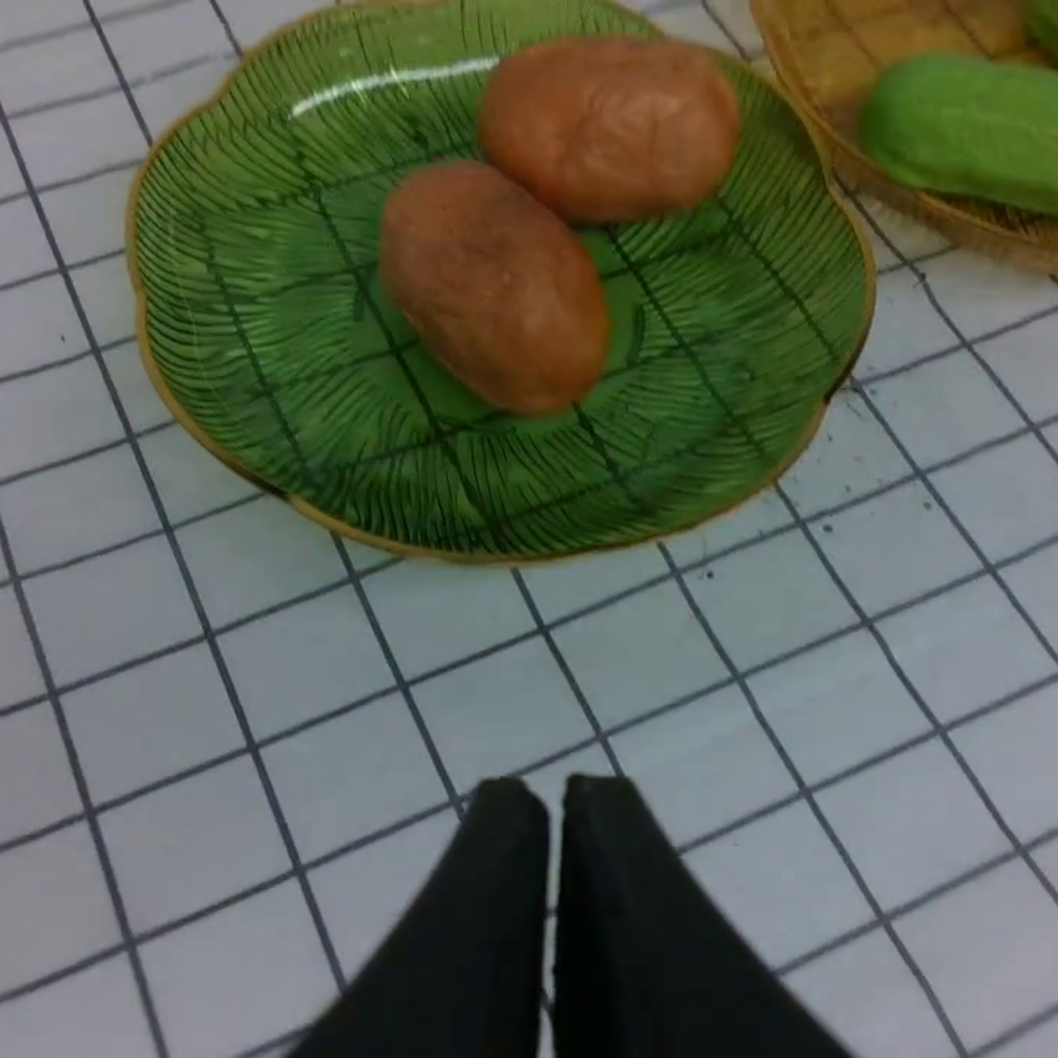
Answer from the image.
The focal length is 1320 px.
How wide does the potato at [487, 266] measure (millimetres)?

58 mm

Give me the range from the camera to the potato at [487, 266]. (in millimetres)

404 mm

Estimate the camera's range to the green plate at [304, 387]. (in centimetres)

45.2 cm

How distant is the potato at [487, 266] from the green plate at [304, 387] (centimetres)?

8.6 cm

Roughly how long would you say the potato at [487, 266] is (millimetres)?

88 mm

